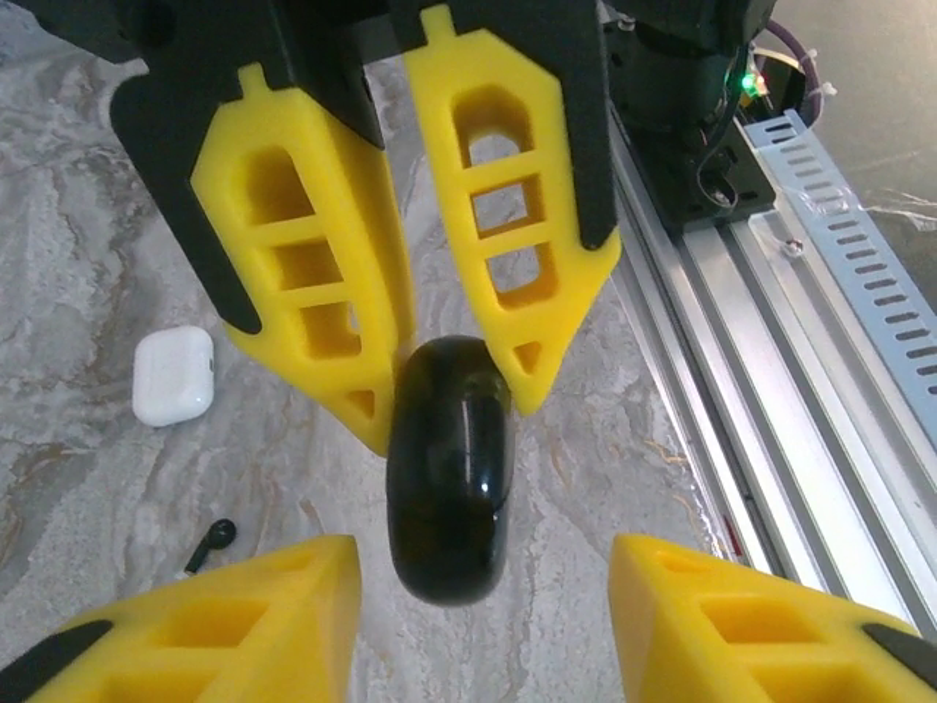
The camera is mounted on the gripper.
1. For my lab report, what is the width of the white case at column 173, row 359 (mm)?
That'd be about 44 mm.
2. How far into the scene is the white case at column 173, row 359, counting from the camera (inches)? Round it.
About 13 in.
